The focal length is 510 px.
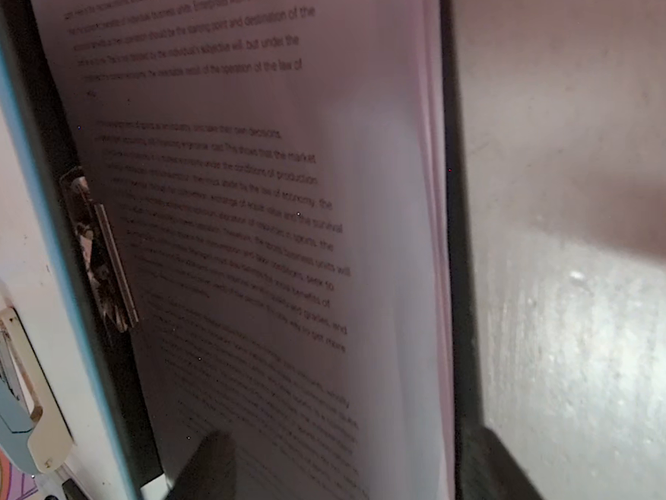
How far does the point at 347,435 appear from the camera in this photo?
0.197 metres

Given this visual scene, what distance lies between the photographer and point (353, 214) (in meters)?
0.148

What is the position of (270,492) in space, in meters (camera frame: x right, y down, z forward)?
(-0.029, 0.105, 0.262)

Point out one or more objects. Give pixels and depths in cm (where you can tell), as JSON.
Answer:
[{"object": "metal clip", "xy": [103, 256]}, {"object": "stapler", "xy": [11, 399], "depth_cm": 52.0}, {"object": "files", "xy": [241, 185], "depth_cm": 17.7}]

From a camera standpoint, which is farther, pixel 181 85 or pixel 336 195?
pixel 181 85

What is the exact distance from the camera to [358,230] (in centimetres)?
15.0

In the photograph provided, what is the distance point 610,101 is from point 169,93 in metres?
0.148

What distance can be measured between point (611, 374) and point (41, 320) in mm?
462

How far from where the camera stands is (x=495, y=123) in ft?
0.357

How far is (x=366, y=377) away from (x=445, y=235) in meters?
0.063

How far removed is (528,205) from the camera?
0.112 meters

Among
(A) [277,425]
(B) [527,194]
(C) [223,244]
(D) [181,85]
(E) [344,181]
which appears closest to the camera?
(B) [527,194]

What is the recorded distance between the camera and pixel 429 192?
0.127m

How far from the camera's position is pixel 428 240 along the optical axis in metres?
0.134

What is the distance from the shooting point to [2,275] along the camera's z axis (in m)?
0.500

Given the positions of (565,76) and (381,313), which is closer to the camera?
(565,76)

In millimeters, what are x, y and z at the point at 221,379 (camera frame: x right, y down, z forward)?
(-52, 54, 251)

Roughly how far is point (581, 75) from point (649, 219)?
2.9 cm
